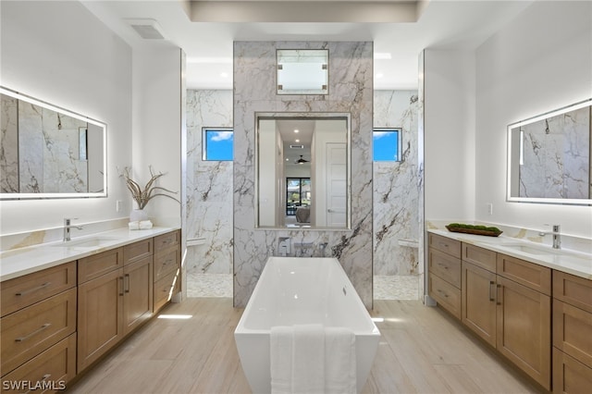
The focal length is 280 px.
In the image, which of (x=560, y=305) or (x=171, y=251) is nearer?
(x=560, y=305)

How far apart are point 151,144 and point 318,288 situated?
99.1 inches

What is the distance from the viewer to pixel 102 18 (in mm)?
2750

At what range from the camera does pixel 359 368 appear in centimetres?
143

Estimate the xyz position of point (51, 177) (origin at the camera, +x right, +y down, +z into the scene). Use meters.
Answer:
(-1.94, -0.16, 2.23)

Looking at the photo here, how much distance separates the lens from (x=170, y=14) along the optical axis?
268 centimetres

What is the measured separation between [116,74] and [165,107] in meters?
0.56

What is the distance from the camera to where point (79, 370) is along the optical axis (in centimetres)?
180

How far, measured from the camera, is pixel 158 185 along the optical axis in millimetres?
3301

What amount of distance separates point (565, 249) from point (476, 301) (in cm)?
75

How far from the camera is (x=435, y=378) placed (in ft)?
6.43

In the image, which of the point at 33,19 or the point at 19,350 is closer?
the point at 19,350

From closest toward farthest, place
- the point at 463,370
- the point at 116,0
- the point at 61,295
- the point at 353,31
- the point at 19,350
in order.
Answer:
the point at 19,350, the point at 61,295, the point at 463,370, the point at 116,0, the point at 353,31

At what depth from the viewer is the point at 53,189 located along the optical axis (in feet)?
7.36

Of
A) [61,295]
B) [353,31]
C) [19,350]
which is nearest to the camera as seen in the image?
[19,350]

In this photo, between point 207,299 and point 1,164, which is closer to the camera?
point 1,164

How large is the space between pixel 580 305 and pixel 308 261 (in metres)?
2.03

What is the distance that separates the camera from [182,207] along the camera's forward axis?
3.32 metres

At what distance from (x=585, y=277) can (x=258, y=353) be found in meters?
1.75

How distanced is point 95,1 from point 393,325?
4.09 metres

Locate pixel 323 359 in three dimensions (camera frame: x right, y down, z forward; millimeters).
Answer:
(134, 799, 1386)

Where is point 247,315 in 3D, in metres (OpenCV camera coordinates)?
(-0.29, 0.71, 1.67)

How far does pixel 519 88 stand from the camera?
2.64m
